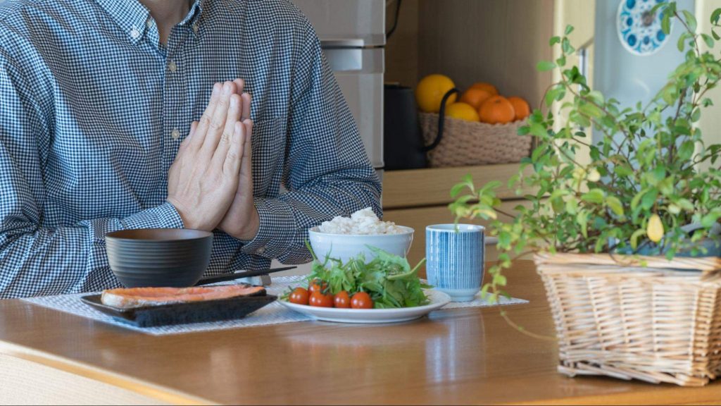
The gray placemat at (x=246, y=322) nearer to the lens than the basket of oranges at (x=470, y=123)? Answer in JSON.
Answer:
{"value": true}
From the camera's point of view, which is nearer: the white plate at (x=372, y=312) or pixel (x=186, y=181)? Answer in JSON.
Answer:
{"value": "white plate at (x=372, y=312)"}
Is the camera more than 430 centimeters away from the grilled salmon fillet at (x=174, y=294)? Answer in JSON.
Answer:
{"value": false}
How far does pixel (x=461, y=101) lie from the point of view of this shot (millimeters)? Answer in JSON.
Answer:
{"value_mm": 3764}
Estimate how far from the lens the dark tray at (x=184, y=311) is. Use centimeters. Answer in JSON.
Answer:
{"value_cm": 171.0}
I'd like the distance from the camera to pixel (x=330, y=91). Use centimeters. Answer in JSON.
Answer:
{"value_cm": 251.0}
